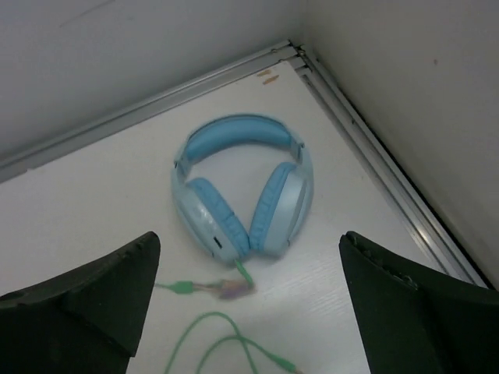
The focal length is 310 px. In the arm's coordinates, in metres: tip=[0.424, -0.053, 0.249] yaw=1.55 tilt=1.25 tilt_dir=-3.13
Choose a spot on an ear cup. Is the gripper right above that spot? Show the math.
Ear cup: pixel (210, 196)
Going straight down, the gripper lands at: (268, 289)
Offset right in the picture: about -0.058 m
Offset up in the picture: about 0.094 m
Picture right, in the arm's axes = (cos(yaw), sin(yaw)) = (cos(1.55), sin(1.55)) = (0.021, 1.000)
Picture up, in the arm's axes = (-sin(yaw), cos(yaw)) = (-1.000, 0.021)
Move = offset right * picture right + offset up * picture up = -0.058 * (0.021, 1.000) + 0.094 * (-1.000, 0.021) = (-0.095, -0.056) m
Goal = tip + move = (0.424, -0.053) + (-0.095, -0.056) = (0.329, -0.109) m
Length of the move = sqrt((-0.095)^2 + (-0.056)^2) = 0.110 m
Lined up (within 0.02 m)? 0.110 >= 0.02, so no
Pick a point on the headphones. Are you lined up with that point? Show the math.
Headphones: pixel (284, 200)
Going straight down, the gripper lands at: (268, 289)
Offset right in the picture: about 0.025 m
Offset up in the picture: about 0.087 m
Picture right, in the arm's axes = (cos(yaw), sin(yaw)) = (cos(1.55), sin(1.55)) = (0.021, 1.000)
Picture up, in the arm's axes = (-sin(yaw), cos(yaw)) = (-1.000, 0.021)
Move = offset right * picture right + offset up * picture up = 0.025 * (0.021, 1.000) + 0.087 * (-1.000, 0.021) = (-0.086, 0.027) m
Goal = tip + move = (0.424, -0.053) + (-0.086, 0.027) = (0.338, -0.026) m
Length of the move = sqrt((-0.086)^2 + 0.027^2) = 0.090 m
Lined up (within 0.02 m)? 0.090 >= 0.02, so no
